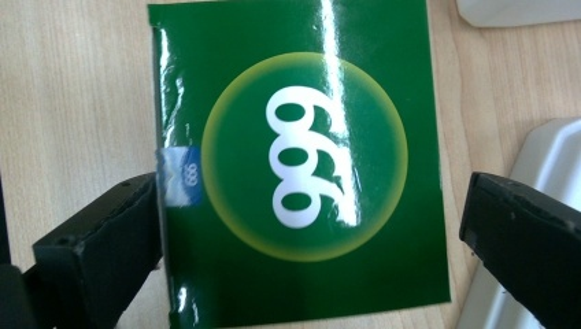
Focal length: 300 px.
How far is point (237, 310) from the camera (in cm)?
7.6
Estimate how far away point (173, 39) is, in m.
0.08
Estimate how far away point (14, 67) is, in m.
0.14
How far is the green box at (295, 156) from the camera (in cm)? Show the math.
Actual size ~ 7.4 cm
Edges: (159, 168), (437, 145)
Size in pixels = sqrt((437 - 159)**2 + (168 - 145)**2) = 279 px
Depth = focal length * actual size / size in pixels = 300 * 7.4 / 279 = 8.0 cm
